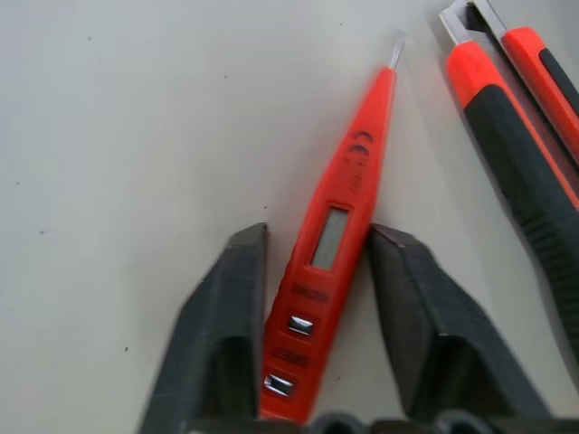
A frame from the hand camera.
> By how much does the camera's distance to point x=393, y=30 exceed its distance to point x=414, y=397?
Point x=393, y=30 is 1.9 inches farther back.
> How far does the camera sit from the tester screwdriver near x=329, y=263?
The depth is 3.7 inches.
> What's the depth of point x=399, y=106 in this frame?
About 4.2 inches.
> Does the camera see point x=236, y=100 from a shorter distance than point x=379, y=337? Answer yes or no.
no
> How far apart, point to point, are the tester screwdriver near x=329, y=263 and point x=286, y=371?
They're about 1.1 inches apart.
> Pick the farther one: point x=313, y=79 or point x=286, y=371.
I think point x=313, y=79.
